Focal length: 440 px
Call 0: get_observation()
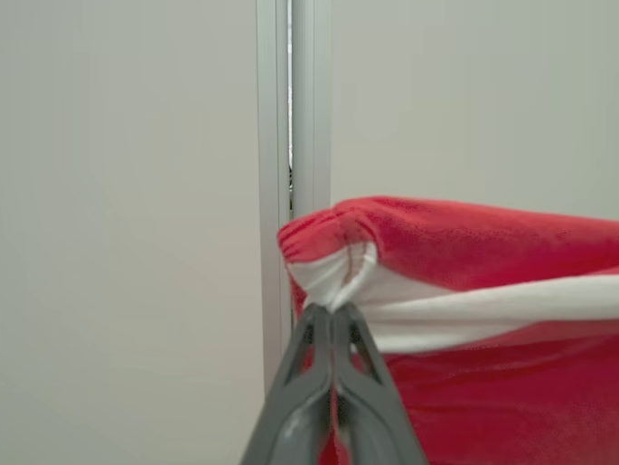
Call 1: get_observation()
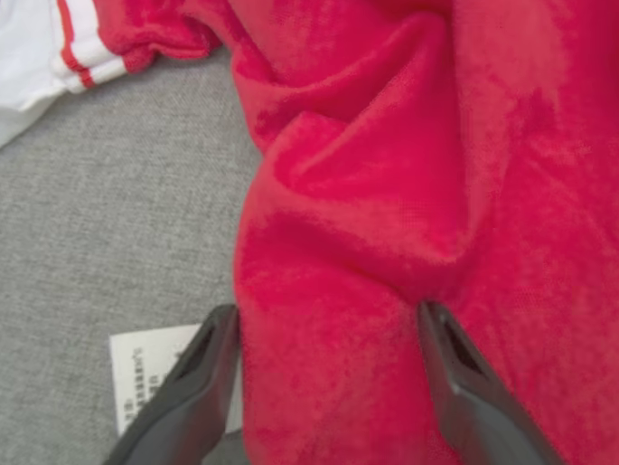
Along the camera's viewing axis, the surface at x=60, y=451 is 0.103 meters out.
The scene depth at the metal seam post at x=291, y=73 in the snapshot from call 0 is 0.437 meters.
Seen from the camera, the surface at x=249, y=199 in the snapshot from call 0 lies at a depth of 0.431 meters.
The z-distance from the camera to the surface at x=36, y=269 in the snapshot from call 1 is 0.127 meters.
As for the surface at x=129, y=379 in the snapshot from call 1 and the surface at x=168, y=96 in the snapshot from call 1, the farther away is the surface at x=168, y=96 in the snapshot from call 1.
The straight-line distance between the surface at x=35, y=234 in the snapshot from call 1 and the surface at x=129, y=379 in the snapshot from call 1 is 0.057 meters.
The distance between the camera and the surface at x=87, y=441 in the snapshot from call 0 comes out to 0.383 meters.
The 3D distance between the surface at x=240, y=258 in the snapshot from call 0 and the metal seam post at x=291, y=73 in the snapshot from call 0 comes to 0.179 meters.
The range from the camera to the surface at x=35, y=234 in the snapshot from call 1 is 0.132 meters.
